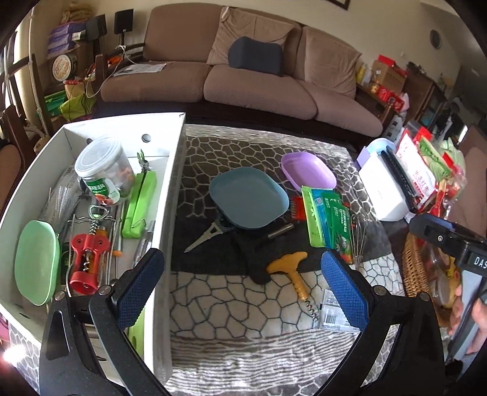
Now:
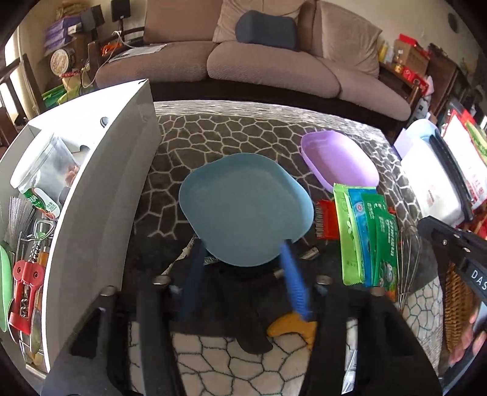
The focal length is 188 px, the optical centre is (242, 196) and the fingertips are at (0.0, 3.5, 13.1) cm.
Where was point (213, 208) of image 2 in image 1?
[229, 199]
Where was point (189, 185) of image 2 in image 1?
[213, 185]
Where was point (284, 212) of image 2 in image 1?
[271, 202]
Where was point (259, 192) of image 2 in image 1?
[256, 190]
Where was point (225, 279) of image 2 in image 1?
[240, 238]
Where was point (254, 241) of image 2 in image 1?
[255, 217]
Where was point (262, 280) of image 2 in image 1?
[261, 239]
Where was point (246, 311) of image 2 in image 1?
[253, 258]
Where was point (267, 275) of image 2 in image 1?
[264, 237]
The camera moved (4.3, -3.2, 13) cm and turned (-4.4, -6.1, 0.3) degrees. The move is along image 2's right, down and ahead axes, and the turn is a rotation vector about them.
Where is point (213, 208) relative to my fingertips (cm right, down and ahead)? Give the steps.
Match in image 1: (229, 199)
Lens distortion: small
Without the rotation = (229, 199) rotated by (4.4, 6.1, -0.3) degrees = (249, 185)
Disparity in x = 249 − 213 = 36 px
Pixels from centre = 249 − 242 = 7 px
Depth = (focal length × move right − pixels from centre × move ahead) / disparity = (188 × 4.3 − 7 × 13) / 36 = (808.4 − 91) / 36 = 717.4 / 36 = 19.9 cm
Right of the camera = (x − centre x) × depth / focal length = (213 − 242) × 19.9 / 188 = -3.1 cm
Down from the camera = (y − centre y) × depth / focal length = (208 − 196) × 19.9 / 188 = 1.3 cm
Offset = (right, down, depth) − fingertips = (-3.1, 1.3, 19.9) − (0.0, 3.5, 13.1) = (-3.1, -2.2, 6.8) cm
Between the fingers? no
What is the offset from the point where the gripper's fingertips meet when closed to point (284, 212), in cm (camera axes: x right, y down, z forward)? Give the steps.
Match in image 1: (271, 202)
Lens distortion: small
Without the rotation = (271, 202) rotated by (4.4, 6.1, -0.3) degrees = (292, 187)
Disparity in y = 187 − 212 = -25 px
Pixels from centre = 187 − 196 = -9 px
Depth = (focal length × move down − pixels from centre × move ahead) / disparity = (188 × (-3.2) − (-9) × 13) / (-25) = (-601.6 − (-117)) / (-25) = -484.6 / (-25) = 19.4 cm
Right of the camera ≈ 4.5 cm
Down from the camera ≈ 1.7 cm
Offset = (right, down, depth) − fingertips = (4.5, 1.7, 19.4) − (0.0, 3.5, 13.1) = (4.5, -1.8, 6.3) cm
Between the fingers? no
